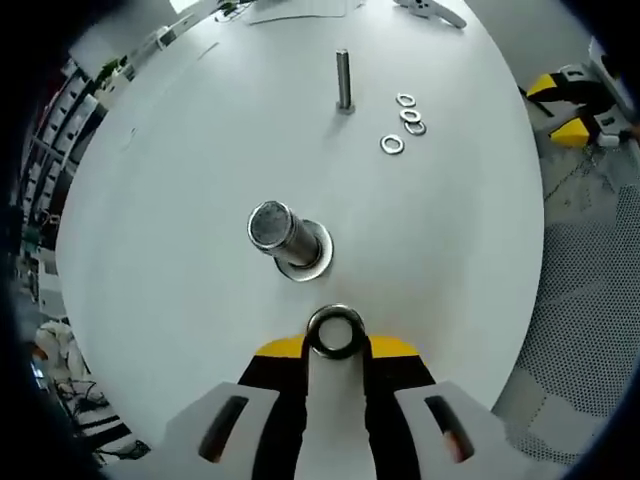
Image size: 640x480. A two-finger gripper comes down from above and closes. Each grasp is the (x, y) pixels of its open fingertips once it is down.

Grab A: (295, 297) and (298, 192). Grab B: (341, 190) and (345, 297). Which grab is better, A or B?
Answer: A

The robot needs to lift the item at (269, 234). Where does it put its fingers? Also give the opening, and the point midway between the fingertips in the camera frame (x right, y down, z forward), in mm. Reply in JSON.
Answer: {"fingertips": [[245, 234], [343, 254]], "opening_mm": 52, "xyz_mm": [-20, 0, 102]}

